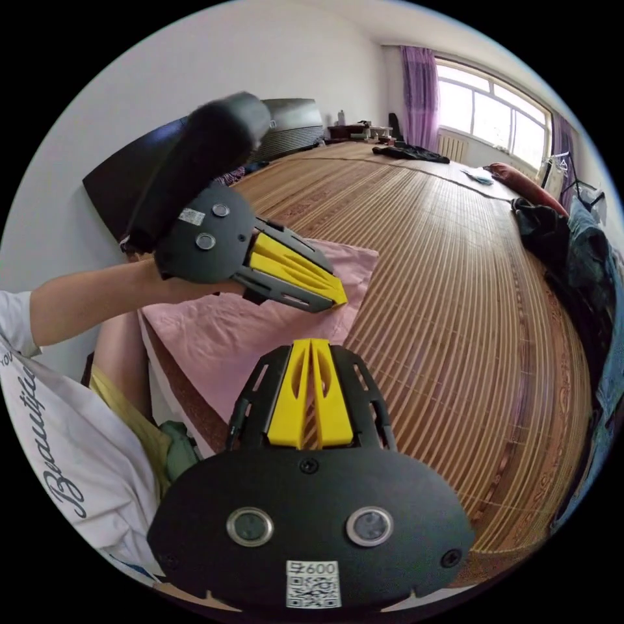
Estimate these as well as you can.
Camera-to-surface at (405, 353) range? [centimetres] Use a full sentence.
The picture puts the surface at (405, 353) at a depth of 24.6 centimeters.

Say how far the surface at (205, 424) is from the surface at (434, 194). [centimetres] Use a full sentence.
Measured in 3D, the distance from the surface at (205, 424) to the surface at (434, 194) is 96.3 centimeters.

Which is further into the scene, the surface at (407, 279) or the surface at (410, 207)? Use a full sentence.
Of the surface at (407, 279) and the surface at (410, 207), the one sitting further away is the surface at (410, 207).

